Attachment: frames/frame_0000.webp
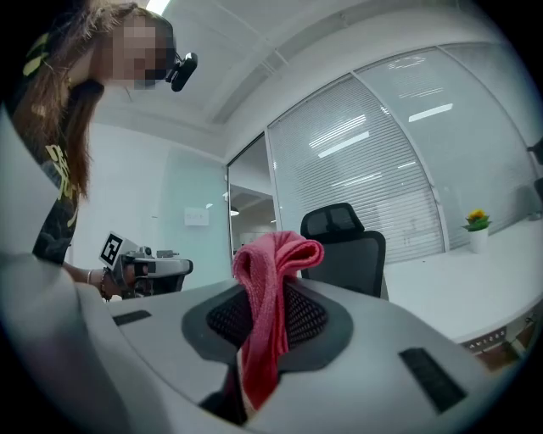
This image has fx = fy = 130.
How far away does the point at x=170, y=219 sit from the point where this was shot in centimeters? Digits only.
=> 118.0
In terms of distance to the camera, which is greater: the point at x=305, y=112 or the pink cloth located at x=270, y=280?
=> point at x=305, y=112
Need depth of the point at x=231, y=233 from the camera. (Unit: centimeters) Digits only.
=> 174.2
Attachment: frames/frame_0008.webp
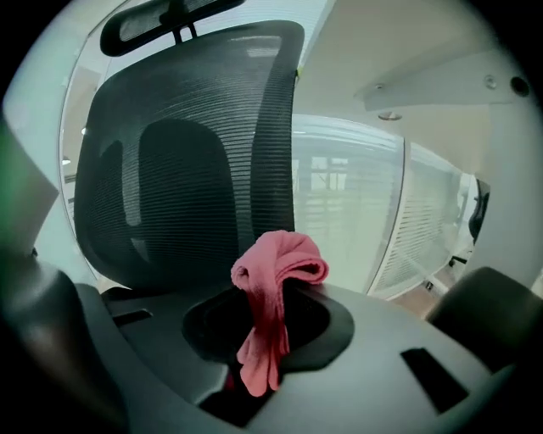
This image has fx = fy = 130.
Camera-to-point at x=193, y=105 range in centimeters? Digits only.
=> 12.2
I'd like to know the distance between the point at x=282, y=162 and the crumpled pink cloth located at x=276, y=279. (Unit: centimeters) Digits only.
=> 10.9
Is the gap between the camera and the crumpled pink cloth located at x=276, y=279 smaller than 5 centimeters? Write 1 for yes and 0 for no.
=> 0
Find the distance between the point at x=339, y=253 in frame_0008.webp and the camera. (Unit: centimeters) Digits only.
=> 36.1
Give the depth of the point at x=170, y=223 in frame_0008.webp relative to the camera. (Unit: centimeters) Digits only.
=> 13.6
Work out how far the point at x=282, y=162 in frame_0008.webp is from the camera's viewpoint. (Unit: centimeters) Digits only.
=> 12.7
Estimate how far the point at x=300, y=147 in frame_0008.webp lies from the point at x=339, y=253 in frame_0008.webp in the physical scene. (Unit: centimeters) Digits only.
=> 32.1
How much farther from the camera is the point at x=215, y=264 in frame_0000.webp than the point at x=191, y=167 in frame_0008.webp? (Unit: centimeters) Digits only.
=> 132.5
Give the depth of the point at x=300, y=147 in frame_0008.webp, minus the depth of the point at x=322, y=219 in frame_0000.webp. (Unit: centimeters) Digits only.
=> -45.7
